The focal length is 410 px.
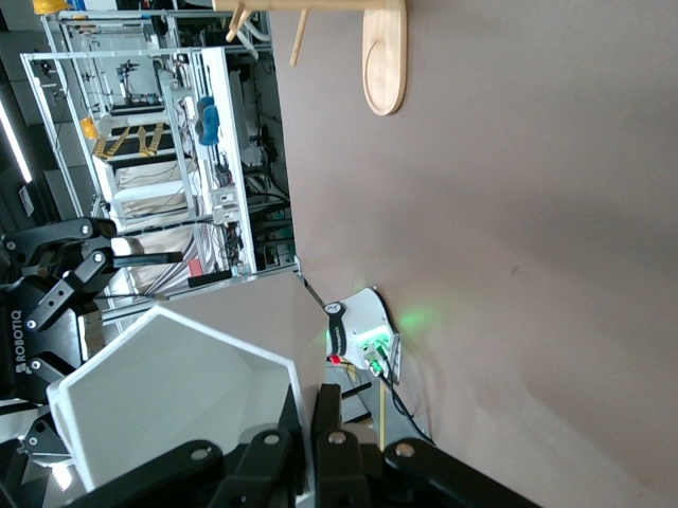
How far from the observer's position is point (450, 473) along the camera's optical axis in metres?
0.099

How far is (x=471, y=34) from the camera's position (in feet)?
1.813

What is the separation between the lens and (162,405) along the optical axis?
0.173 metres

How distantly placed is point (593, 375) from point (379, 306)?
1.951 feet

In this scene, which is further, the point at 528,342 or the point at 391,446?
the point at 528,342

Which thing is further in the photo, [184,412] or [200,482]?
[184,412]

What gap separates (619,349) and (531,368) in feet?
0.514

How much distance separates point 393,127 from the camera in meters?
0.799

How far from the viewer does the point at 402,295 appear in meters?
0.936

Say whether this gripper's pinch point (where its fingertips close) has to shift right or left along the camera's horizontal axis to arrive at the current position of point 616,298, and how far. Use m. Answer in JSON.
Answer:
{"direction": "right", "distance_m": 0.313}

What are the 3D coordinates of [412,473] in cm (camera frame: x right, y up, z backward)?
(1.7, -5.4, -10.0)

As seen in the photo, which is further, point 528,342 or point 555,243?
point 528,342

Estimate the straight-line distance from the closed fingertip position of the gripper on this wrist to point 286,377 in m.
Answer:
0.055

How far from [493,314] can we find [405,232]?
10.64 inches

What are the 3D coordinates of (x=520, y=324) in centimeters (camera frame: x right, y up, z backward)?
(26.3, -10.1, -59.9)

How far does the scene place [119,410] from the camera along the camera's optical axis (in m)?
0.158

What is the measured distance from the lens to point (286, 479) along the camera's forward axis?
0.107m

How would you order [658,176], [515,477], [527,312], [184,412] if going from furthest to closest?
1. [515,477]
2. [527,312]
3. [658,176]
4. [184,412]

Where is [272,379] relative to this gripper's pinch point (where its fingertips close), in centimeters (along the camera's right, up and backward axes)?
(-2.6, -0.6, -5.3)

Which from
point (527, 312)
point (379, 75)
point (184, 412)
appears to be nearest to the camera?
point (184, 412)

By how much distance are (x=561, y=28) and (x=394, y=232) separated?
51.8 centimetres

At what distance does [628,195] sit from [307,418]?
425 millimetres

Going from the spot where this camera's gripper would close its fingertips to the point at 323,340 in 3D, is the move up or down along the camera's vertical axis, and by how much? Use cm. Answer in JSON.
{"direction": "up", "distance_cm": 2.0}

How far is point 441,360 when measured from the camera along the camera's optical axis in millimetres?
840

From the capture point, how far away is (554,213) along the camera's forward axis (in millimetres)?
499

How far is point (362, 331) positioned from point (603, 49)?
2.536ft

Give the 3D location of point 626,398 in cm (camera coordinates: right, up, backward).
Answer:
(32.6, -16.4, -46.5)
